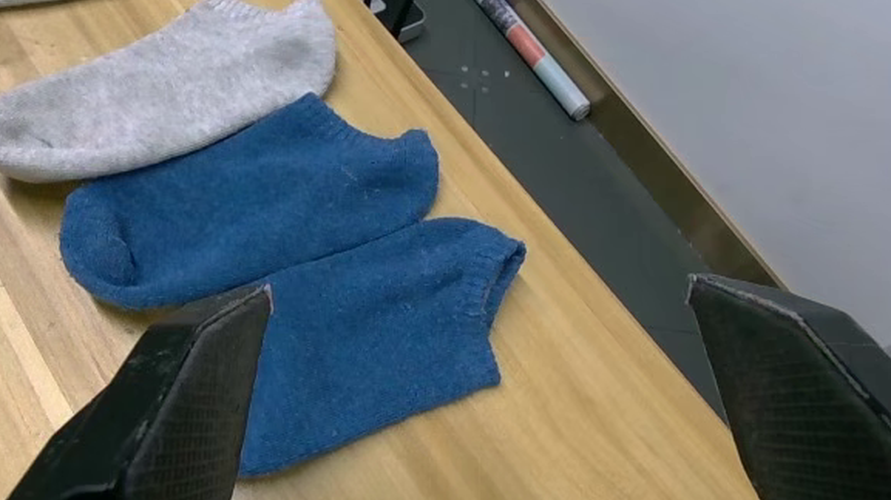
**Question:** If the left and right halves of the photo were swapped, would the soft bright blue knit sock at pixel (x=301, y=187) end up in the left half?
**Answer:** no

**Question:** If the light grey sock at pixel (x=230, y=60) gets towed away from the middle of the image, which side goes first, right or left?
**Answer:** left

**Question:** If y increases upward from the bottom of the image, is the y of the soft bright blue knit sock at pixel (x=301, y=187) minus the y of the light grey sock at pixel (x=230, y=60) negative or positive?
**Answer:** negative

**Question:** With pixel rows counted downward from the top edge, which has the larger row number, the light grey sock at pixel (x=230, y=60) or the soft bright blue knit sock at pixel (x=301, y=187)?
**Answer:** the soft bright blue knit sock

